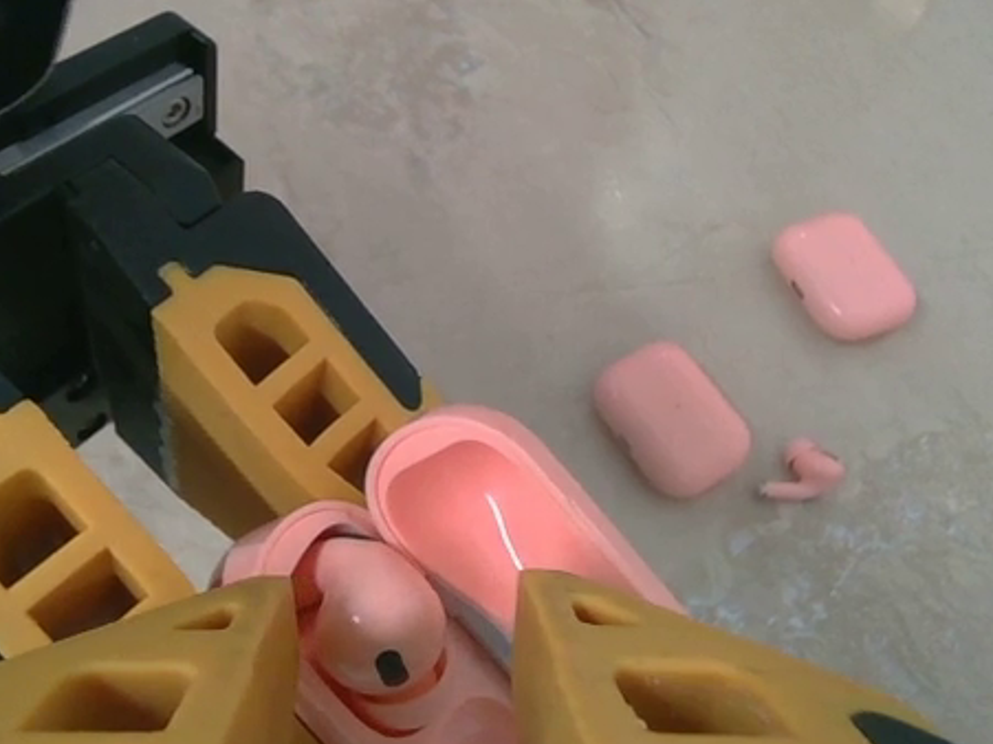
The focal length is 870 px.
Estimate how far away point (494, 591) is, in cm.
10.3
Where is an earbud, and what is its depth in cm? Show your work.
Location: (377, 626)
Opposite edges: (359, 538), (389, 692)
Size in the image = sqrt((389 - 359)**2 + (692 - 538)**2) = 157 px
Physical size ~ 1.7 cm
Depth = focal length * physical size / size in the image = 870 * 1.7 / 157 = 9.4 cm
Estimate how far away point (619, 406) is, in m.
0.341
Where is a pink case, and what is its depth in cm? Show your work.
Location: (842, 274)
Opposite edges: (803, 223), (884, 330)
Size in the image = sqrt((884 - 803)**2 + (330 - 223)**2) = 134 px
Physical size ~ 5.7 cm
Depth = focal length * physical size / size in the image = 870 * 5.7 / 134 = 37.0 cm
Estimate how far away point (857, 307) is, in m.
0.364
